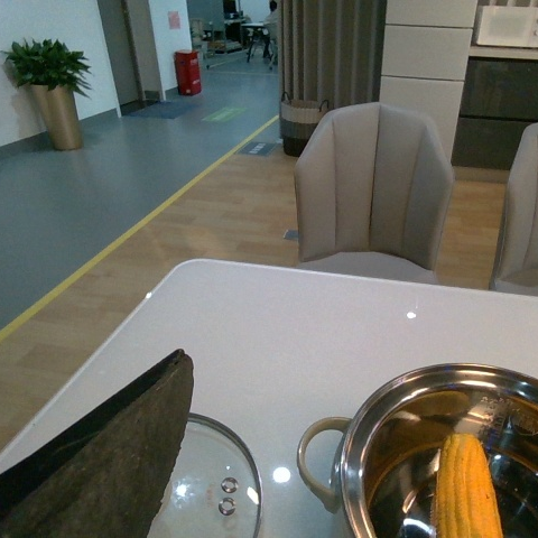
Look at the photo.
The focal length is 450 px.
Camera frame vertical offset sign from the gripper axis for the pot seen at (x=378, y=493):
down
in-hand camera vertical offset from the gripper's centerline to the corn seen at (x=465, y=512):
down 8.3 inches
jaws-to-lid seen at (x=214, y=493) translation:
left 5.2 inches; down 13.9 inches; forward 8.2 inches
sideways alignment to the corn seen at (x=465, y=512):
right 3.1 inches
sideways move to the pot seen at (x=378, y=493):
right 1.2 inches
the pot seen at (x=378, y=493) distance along gripper axis:
6.6 inches
